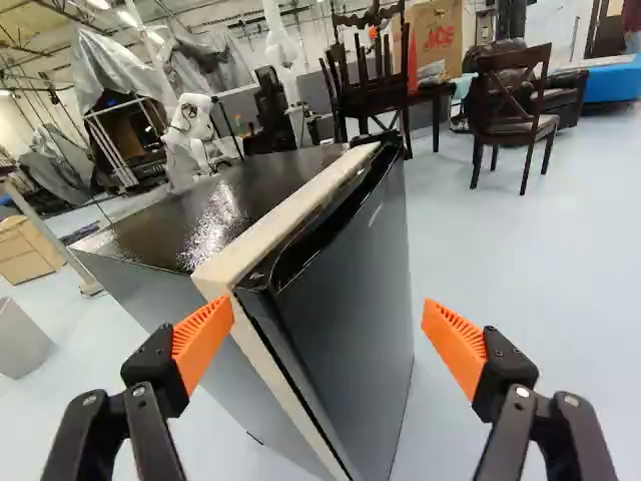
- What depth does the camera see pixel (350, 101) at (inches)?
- Approx. 79.6 inches
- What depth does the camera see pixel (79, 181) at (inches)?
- Approx. 222.0 inches
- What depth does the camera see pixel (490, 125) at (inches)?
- Approx. 67.8 inches
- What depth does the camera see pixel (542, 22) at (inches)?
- Approx. 192.6 inches
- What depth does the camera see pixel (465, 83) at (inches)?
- Approx. 75.5 inches
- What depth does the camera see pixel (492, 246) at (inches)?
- Approx. 52.8 inches
